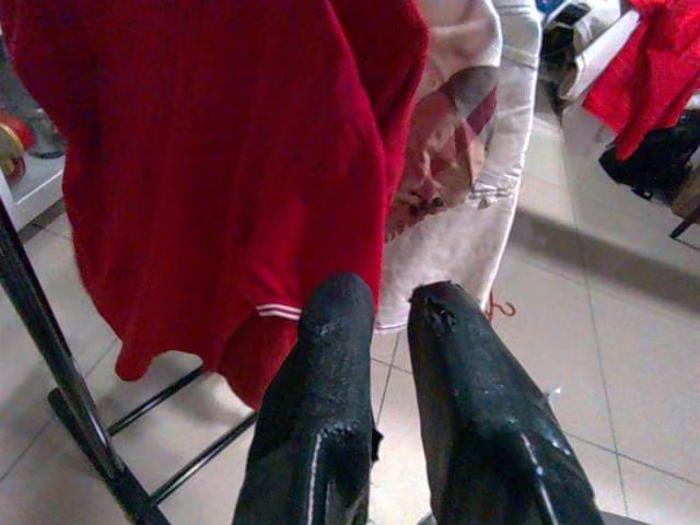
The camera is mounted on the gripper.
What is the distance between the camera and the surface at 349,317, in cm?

7.9 centimetres

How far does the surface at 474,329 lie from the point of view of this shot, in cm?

7.2 centimetres

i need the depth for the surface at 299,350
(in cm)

7.3 centimetres

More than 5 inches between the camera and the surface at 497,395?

No

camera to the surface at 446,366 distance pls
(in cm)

6.8 centimetres

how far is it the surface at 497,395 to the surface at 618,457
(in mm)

1177 millimetres

